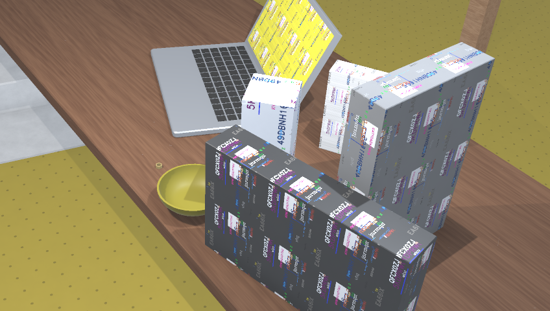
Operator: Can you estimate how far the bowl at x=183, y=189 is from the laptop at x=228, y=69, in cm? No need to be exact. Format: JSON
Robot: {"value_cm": 36}
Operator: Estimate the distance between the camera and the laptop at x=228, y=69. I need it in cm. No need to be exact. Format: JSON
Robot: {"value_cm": 130}
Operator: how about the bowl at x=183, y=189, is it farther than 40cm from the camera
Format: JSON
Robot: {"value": true}
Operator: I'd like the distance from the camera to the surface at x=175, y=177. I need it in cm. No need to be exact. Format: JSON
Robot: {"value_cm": 102}
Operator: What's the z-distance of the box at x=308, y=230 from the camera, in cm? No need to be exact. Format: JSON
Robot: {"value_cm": 76}
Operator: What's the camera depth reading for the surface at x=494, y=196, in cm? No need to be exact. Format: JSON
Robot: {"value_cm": 106}
